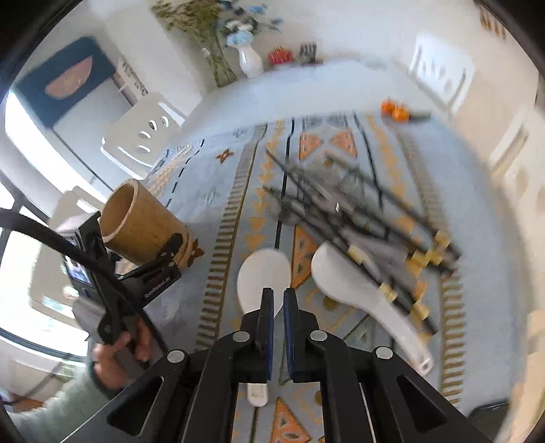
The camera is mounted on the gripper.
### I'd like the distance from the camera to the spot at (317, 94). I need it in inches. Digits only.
17.4

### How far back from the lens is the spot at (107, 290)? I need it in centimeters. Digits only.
14.2

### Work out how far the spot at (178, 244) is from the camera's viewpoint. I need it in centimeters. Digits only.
25.2

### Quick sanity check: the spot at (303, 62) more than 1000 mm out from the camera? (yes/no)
No.

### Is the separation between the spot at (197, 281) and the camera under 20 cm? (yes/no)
No.

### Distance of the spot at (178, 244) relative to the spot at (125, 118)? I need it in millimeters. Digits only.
620

